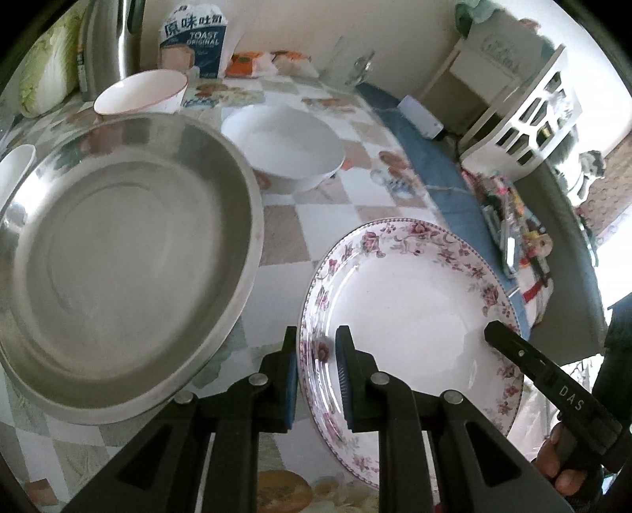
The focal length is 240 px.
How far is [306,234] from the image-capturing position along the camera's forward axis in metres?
0.220

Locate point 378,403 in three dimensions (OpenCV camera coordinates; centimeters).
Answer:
(2.1, 4.3, 6.8)

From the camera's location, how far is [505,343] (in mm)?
134

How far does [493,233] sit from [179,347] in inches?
19.84

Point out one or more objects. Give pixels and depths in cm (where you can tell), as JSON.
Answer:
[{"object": "toast bag", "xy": [194, 40]}, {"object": "steel thermos", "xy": [110, 35]}, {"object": "big steel basin", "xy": [118, 257], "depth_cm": 12.7}, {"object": "white square bowl", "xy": [283, 145], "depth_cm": 22.1}, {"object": "cabbage", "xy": [43, 75]}, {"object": "small white dish", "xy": [14, 168]}]

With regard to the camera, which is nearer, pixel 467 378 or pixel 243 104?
pixel 467 378

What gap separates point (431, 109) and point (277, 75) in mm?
500

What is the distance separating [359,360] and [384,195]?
0.807ft

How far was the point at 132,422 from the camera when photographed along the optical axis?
0.107 meters

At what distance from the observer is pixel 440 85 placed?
1.569 ft

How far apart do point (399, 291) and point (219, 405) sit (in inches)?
5.18

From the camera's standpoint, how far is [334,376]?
121mm

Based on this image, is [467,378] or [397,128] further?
[397,128]

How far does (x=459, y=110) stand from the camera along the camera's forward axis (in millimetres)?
567

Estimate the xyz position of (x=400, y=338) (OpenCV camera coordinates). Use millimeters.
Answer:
(55, 43, 146)

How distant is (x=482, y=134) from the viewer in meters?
0.403

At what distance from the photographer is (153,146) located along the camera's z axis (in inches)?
6.13

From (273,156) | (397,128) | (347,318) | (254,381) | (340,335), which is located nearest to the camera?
(254,381)
